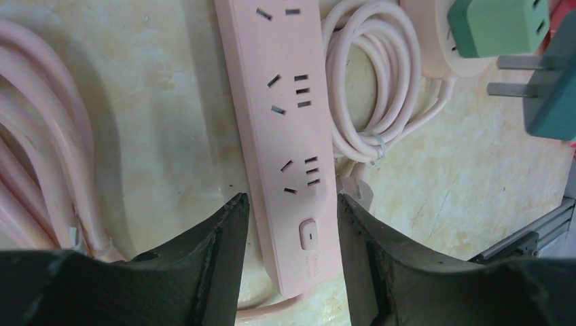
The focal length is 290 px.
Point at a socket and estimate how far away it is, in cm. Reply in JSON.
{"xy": [270, 33], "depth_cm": 12.9}
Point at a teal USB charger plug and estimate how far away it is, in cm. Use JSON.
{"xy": [498, 27], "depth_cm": 18.1}
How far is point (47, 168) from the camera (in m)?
0.101
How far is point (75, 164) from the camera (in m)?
0.103
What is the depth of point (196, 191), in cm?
15.8
